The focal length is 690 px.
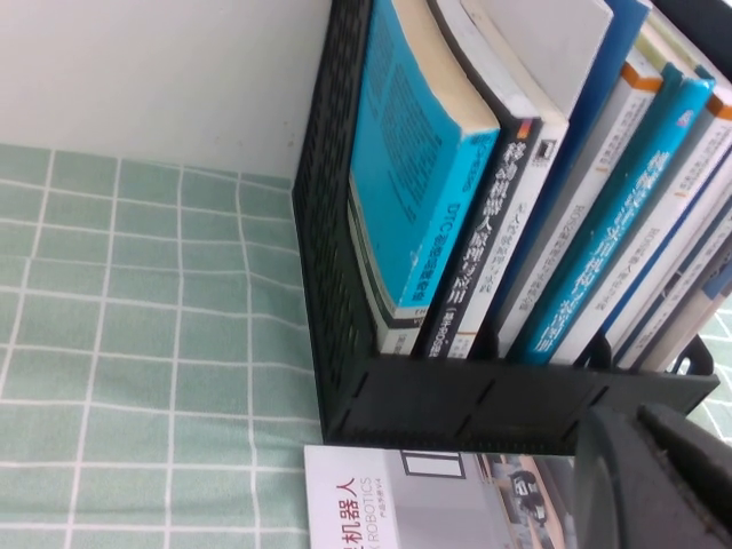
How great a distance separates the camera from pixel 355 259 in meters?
0.43

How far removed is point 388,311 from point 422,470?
0.14m

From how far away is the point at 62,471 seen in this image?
39.1cm

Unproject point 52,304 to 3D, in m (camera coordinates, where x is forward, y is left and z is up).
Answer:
(0.471, 0.212, -0.016)

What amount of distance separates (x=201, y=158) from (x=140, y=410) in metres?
0.27

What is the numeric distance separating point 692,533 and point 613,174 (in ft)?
0.98

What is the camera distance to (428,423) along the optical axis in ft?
1.50

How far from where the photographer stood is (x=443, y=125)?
30.3 centimetres

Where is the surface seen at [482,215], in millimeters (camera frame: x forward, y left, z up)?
(330, -54, 31)

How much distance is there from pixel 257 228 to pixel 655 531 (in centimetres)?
54.0

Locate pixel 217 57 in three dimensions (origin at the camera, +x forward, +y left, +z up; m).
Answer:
(0.555, 0.119, 0.177)

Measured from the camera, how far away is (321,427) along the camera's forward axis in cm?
46.5

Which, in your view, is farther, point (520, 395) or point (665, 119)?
point (520, 395)

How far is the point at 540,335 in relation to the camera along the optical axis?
1.395 ft

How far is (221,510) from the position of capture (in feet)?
1.32

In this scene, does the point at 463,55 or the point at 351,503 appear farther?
the point at 351,503

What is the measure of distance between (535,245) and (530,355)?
0.08 meters

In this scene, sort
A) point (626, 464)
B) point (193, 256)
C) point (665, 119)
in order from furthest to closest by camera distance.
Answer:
point (193, 256) > point (665, 119) > point (626, 464)

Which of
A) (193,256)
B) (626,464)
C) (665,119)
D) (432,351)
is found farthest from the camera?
(193,256)

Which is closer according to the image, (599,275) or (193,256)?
(599,275)

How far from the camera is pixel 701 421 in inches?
22.74

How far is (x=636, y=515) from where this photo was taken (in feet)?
0.26

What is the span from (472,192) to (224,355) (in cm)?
24.2
